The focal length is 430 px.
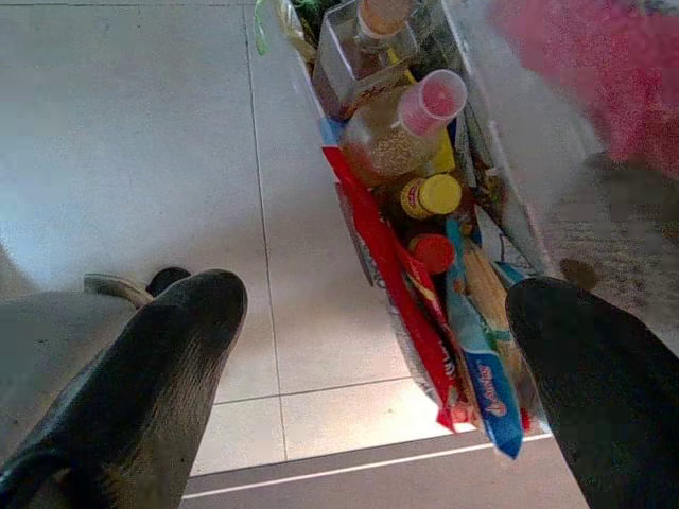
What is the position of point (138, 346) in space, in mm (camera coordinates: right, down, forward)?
(-31, 15, 66)

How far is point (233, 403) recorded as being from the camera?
663mm

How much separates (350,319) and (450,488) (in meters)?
0.329

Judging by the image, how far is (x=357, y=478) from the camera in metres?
0.675

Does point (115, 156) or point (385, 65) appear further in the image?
point (115, 156)

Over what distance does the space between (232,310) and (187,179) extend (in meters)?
0.564

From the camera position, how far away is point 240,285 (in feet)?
0.329

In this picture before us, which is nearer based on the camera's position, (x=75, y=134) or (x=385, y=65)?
(x=385, y=65)

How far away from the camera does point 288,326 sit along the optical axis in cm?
65.7

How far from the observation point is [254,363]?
66.0 cm

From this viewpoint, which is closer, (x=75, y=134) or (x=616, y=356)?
(x=616, y=356)

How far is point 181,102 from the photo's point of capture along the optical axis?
1.954ft

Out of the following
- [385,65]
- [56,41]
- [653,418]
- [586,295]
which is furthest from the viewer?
[56,41]

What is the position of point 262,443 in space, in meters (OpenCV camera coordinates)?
(-0.121, 0.304, 0.670)

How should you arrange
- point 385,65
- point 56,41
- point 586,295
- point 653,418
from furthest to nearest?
1. point 56,41
2. point 385,65
3. point 586,295
4. point 653,418

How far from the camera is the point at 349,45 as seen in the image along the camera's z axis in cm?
35.8

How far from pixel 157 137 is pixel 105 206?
120 mm

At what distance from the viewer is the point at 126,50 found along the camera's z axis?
1.894 ft

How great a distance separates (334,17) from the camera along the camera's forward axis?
13.77 inches

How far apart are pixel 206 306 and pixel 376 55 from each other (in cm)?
33.0

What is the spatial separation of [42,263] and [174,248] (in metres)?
0.176

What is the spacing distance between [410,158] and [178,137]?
0.376 metres

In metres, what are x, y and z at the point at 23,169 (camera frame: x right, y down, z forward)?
(-0.424, -0.108, 0.574)
